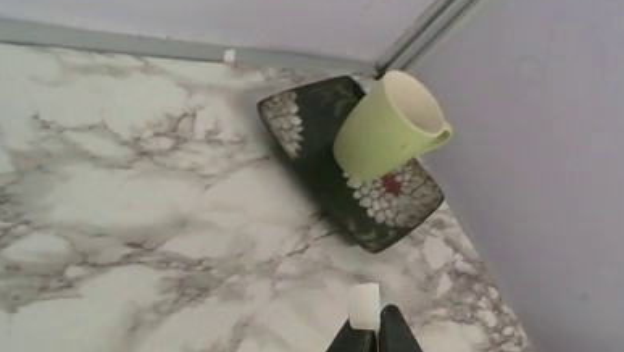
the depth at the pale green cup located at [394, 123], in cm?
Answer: It's 61.8 cm away.
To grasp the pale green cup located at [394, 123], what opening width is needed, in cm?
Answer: It measures about 8.1 cm.
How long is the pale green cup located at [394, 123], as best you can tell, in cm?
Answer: Estimated 11.8 cm.
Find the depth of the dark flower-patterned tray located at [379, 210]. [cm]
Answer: About 69.0 cm.
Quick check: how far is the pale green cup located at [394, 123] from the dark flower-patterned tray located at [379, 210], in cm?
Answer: Looks like 11.0 cm.
